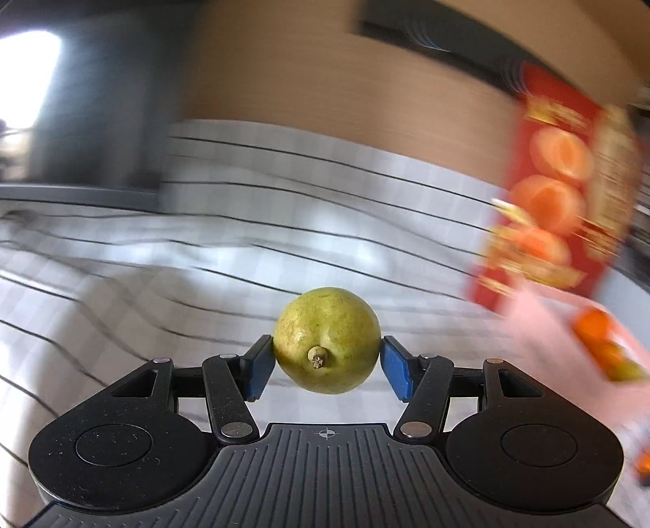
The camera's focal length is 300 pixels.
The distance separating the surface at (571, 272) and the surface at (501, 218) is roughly 13.4 cm.
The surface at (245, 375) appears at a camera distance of 10.0 cm.
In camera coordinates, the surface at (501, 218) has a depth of 34.3 cm.
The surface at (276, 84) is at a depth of 30.2 cm.
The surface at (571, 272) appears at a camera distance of 31.7 cm.
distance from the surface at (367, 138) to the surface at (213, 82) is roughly 19.8 cm
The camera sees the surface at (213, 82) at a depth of 28.9 cm.
